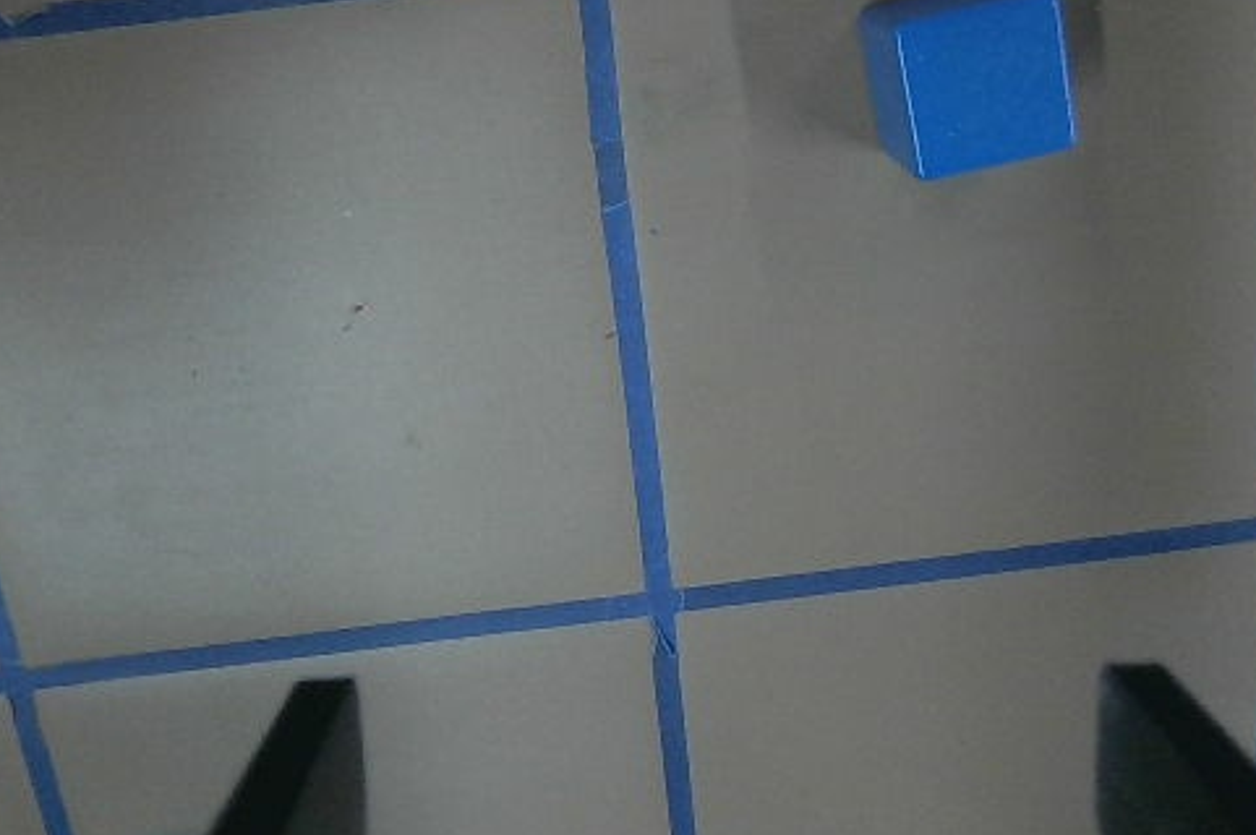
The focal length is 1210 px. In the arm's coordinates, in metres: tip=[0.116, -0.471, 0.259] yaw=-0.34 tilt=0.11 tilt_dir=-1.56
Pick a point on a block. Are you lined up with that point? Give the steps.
Block: pixel (967, 63)
Where the gripper would land: (636, 261)
Gap right in the image ≈ 0.096 m
Gap up in the image ≈ 0.068 m
Image right, in the arm's axes = (cos(yaw), sin(yaw)) = (cos(-0.34), sin(-0.34)) = (0.943, -0.333)
Image up, in the arm's axes = (-sin(yaw), cos(yaw)) = (0.333, 0.943)
Move = gap right * image right + gap up * image up = 0.096 * (0.943, -0.333) + 0.068 * (0.333, 0.943) = (0.113, 0.032) m
New position = tip + move = (0.116, -0.471) + (0.113, 0.032) = (0.229, -0.439) m
Length of the move = sqrt(0.113^2 + 0.032^2) = 0.117 m
Lined up (within 0.02 m)? 0.117 >= 0.02, so no
